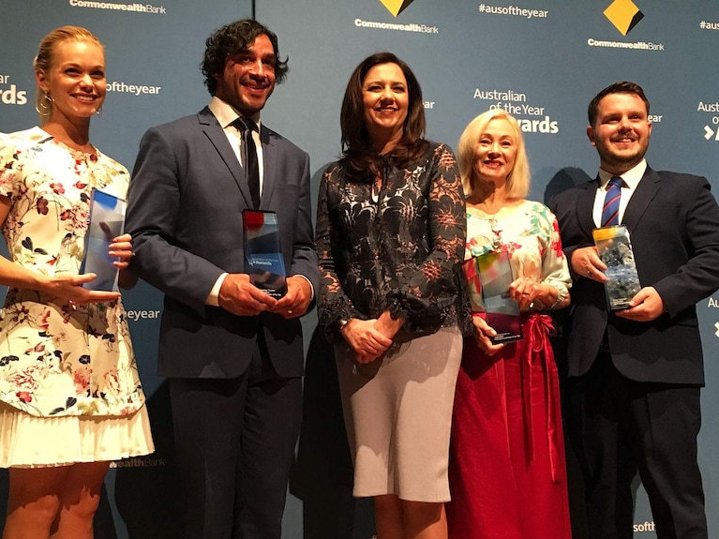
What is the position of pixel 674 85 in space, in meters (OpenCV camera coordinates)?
(1.50, -0.88, 3.64)

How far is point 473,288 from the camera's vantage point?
270 centimetres

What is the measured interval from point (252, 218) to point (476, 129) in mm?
1136

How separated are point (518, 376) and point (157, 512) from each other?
1.50 m

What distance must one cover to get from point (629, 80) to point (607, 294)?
1.35 m

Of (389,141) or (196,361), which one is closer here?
(196,361)

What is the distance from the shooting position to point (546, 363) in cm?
279

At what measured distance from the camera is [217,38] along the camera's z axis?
2.46 metres

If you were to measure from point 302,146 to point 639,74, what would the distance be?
168 cm

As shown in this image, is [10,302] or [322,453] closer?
[10,302]

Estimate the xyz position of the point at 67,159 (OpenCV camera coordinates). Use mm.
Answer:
(-877, -329, 2257)

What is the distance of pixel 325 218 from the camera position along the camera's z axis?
2608 millimetres

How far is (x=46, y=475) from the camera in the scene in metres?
2.13

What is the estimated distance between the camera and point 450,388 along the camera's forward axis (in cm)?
248

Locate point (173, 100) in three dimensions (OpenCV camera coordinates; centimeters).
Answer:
(-76, -69, 309)

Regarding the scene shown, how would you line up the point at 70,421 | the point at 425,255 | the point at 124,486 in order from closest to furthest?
the point at 70,421 → the point at 425,255 → the point at 124,486

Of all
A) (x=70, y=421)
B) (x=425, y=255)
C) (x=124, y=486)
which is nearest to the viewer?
(x=70, y=421)

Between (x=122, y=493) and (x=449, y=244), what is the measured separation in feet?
5.37

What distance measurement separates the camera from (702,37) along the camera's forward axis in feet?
12.1

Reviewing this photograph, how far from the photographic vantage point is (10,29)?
117 inches

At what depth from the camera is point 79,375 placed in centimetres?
215

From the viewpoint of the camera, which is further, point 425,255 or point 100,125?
point 100,125

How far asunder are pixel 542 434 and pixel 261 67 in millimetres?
1604
